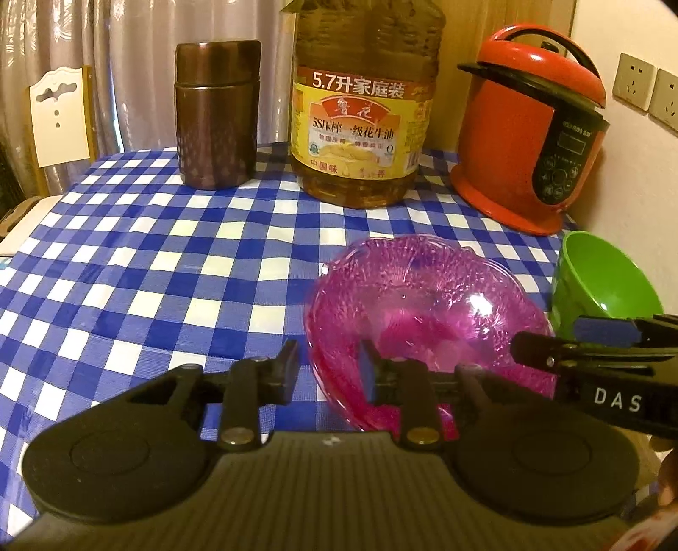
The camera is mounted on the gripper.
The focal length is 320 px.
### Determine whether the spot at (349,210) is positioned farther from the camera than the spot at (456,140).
no

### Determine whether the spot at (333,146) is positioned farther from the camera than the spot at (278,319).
yes

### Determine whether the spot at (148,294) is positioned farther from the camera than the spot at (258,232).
no

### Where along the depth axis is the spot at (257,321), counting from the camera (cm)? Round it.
about 24 cm

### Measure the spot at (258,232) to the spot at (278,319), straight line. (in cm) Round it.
about 12 cm

